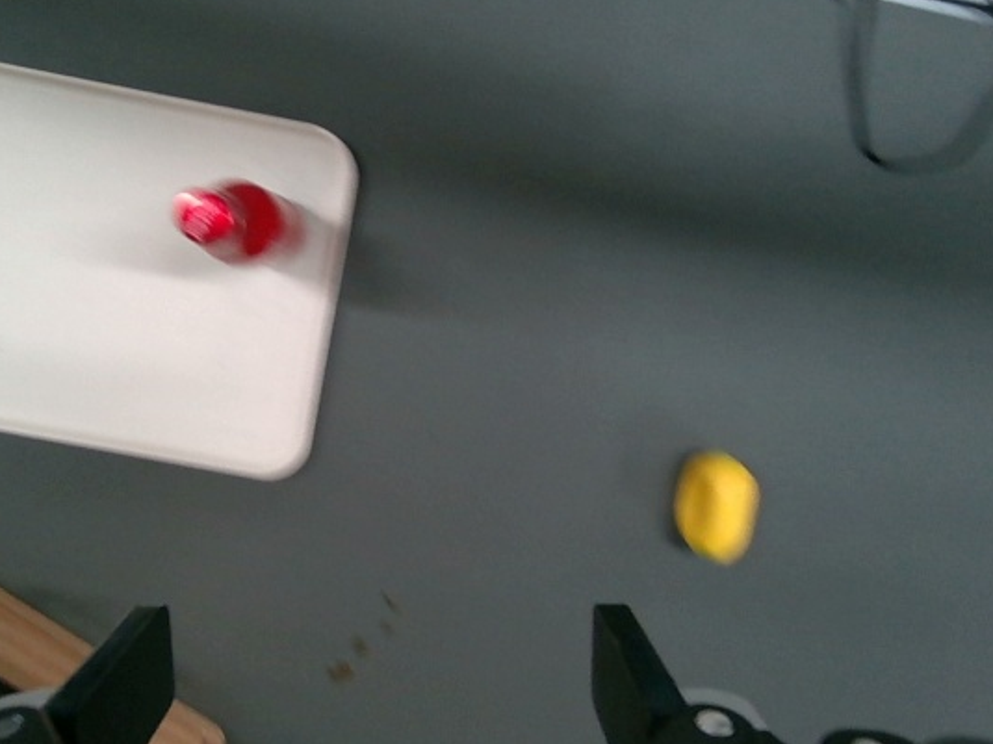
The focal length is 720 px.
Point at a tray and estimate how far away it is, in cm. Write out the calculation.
Position in the image: (4, 282)
Edges: (31, 436), (96, 83)
Size in the image = √((96 - 31)² + (436 - 83)²) = 359 px
Physical size ≈ 26.9 cm
Depth = focal length · physical size / size in the image = 720 · 26.9 / 359 = 53.9 cm
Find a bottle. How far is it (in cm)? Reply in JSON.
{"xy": [234, 221], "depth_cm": 37.4}
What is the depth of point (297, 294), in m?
0.542
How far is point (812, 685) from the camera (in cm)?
61.2
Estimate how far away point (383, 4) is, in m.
0.514
